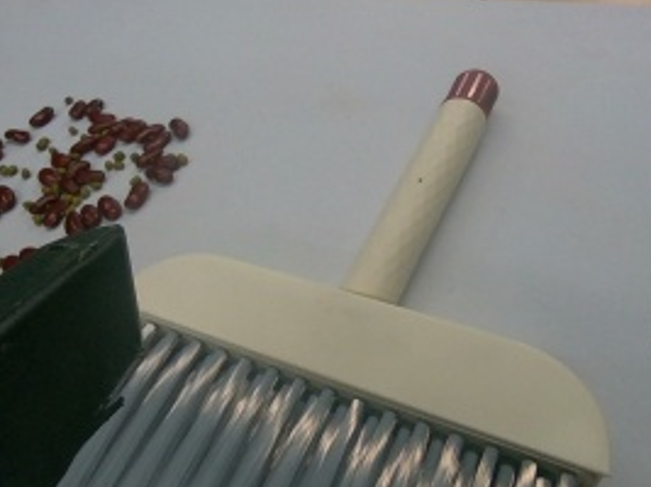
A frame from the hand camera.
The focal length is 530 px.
- estimated depth of the beans near <1, 198>: 0.265 metres
